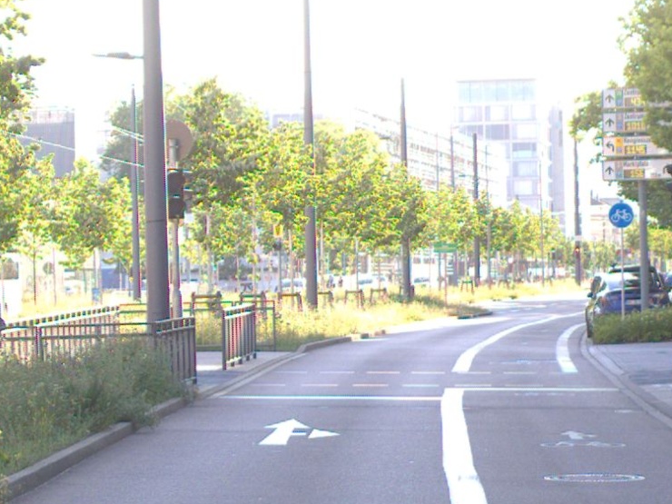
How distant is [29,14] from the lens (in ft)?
97.0

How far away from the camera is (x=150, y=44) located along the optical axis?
4282 centimetres

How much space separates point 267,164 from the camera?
2427 inches

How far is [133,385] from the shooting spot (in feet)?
95.5

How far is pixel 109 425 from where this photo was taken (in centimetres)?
2770

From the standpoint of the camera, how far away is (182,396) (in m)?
35.4

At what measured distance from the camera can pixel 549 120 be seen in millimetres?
74219

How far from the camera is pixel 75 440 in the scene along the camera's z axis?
82.7 feet

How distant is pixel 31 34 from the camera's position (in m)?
29.7
